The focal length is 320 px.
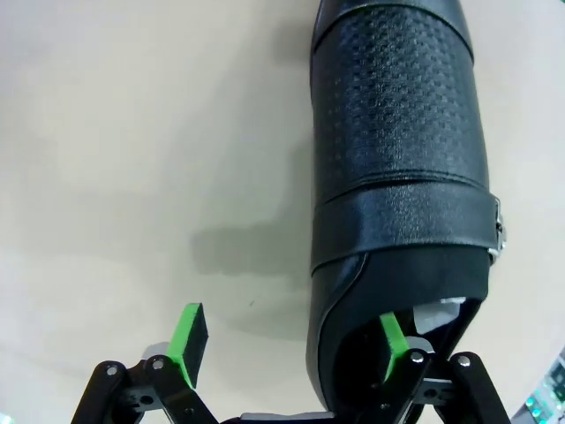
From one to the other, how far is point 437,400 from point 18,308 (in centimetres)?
32.1

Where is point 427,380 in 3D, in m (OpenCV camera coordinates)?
(0.045, 0.050, 0.084)

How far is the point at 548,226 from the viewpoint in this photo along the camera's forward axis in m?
0.195

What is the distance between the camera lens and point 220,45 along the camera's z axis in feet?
0.491

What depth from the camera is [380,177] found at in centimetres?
10.7

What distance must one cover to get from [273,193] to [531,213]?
0.193m

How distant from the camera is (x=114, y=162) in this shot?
6.74 inches

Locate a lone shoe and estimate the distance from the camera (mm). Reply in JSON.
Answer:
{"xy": [397, 177], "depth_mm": 104}

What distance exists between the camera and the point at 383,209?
0.104 meters

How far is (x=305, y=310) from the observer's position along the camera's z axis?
0.212m

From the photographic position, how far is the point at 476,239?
0.097 m

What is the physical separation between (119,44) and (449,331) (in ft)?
0.744

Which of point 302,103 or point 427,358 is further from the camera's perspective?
point 302,103

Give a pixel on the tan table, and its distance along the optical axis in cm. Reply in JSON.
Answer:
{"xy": [133, 132], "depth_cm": 16.5}

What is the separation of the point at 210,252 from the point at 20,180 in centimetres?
15.0

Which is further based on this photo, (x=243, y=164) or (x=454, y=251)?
(x=243, y=164)

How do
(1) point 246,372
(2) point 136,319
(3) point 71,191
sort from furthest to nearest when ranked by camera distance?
(1) point 246,372
(2) point 136,319
(3) point 71,191

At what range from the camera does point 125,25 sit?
5.57 inches

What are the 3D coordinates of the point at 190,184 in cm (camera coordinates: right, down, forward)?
(-5.3, -1.9, 17.8)
